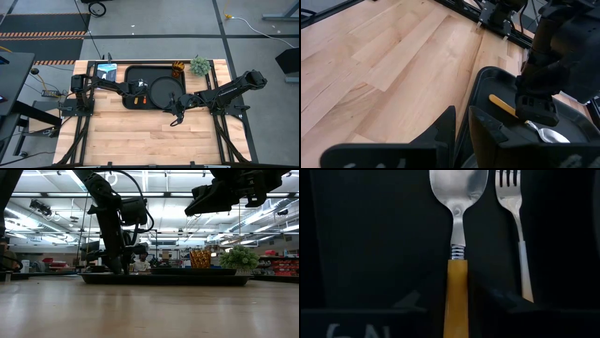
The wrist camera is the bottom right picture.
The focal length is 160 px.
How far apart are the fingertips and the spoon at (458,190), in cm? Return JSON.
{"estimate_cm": 6.3}

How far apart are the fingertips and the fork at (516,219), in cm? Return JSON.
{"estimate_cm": 6.3}

